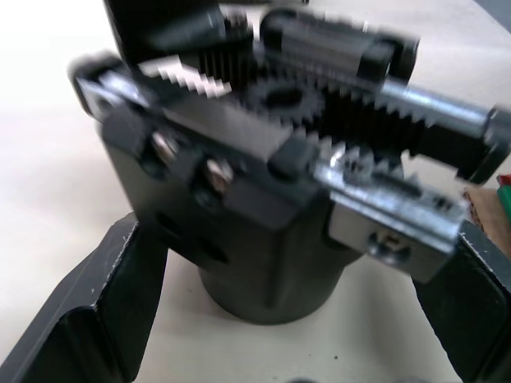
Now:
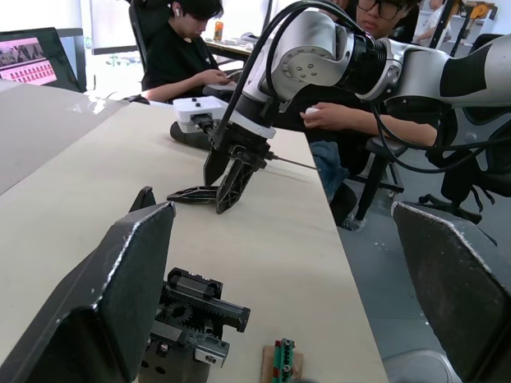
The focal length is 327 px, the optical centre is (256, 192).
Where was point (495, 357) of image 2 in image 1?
on the gripper
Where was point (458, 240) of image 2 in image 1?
on the gripper
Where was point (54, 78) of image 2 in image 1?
out of view
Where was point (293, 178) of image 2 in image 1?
out of view
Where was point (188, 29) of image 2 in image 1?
out of view
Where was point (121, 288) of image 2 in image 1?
on the gripper
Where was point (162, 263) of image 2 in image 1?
on the gripper
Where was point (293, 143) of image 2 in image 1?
out of view
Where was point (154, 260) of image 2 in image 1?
on the gripper
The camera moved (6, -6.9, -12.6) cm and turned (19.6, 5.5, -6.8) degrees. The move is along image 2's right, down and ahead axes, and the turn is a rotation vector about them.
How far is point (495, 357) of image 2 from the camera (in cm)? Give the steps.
Same point in image 1: it moves with the camera, so can't triangulate
Depth by eye: about 6.2 cm
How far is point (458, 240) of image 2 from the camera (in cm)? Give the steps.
Same point in image 1: it moves with the camera, so can't triangulate
Depth by eye: about 7.1 cm
